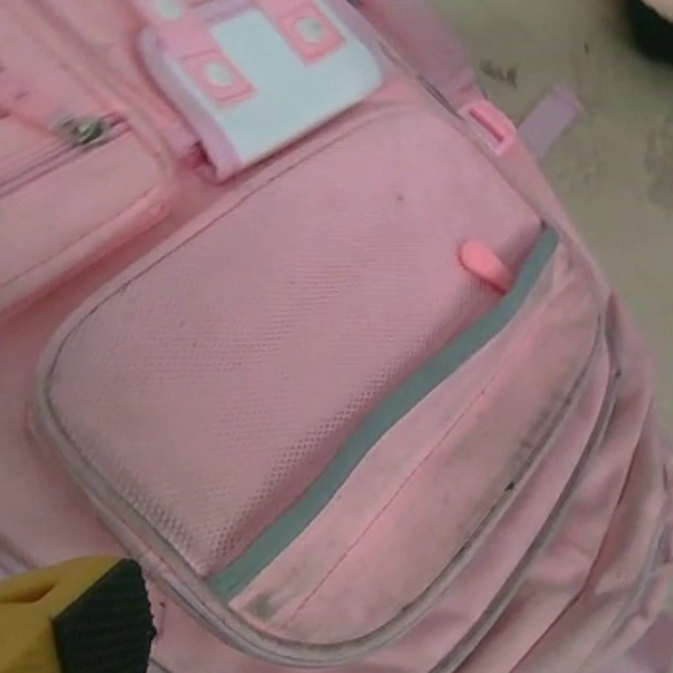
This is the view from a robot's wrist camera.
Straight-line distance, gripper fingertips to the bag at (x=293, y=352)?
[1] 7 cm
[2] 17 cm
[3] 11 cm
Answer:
2
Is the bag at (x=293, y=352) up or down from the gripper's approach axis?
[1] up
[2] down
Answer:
2
